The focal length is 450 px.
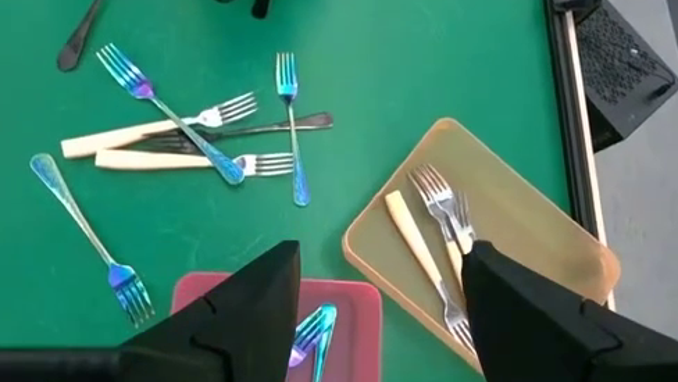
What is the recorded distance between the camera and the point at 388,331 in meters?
0.480

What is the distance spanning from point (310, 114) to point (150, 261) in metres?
0.234

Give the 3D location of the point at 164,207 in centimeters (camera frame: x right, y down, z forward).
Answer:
(-18.0, 1.7, 46.7)

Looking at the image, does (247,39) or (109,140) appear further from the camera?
(247,39)

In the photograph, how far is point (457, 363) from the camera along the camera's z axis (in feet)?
1.592

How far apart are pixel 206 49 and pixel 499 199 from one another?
0.386 m

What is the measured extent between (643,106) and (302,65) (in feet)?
2.656

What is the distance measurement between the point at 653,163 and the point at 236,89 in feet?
5.544

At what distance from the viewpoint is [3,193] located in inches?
17.31

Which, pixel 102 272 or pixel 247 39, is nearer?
pixel 102 272

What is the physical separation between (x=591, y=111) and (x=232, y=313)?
1.044 meters

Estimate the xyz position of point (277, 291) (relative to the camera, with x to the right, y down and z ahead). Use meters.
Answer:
(-0.011, 0.018, 0.080)

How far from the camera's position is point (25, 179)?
44.7cm

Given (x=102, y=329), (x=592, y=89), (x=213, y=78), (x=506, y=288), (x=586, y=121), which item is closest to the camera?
(x=506, y=288)

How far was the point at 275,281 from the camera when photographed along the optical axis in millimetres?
81

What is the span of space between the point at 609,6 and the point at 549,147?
649 millimetres

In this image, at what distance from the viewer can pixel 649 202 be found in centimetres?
158.5

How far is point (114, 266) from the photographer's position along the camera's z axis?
441 mm

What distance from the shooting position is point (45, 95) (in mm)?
470

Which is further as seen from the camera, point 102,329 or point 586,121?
point 586,121

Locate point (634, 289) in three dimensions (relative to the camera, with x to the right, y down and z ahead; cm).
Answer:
(98.0, 32.8, 148.6)

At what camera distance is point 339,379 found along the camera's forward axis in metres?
0.457

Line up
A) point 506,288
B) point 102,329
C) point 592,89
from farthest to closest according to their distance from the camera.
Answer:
point 592,89
point 102,329
point 506,288
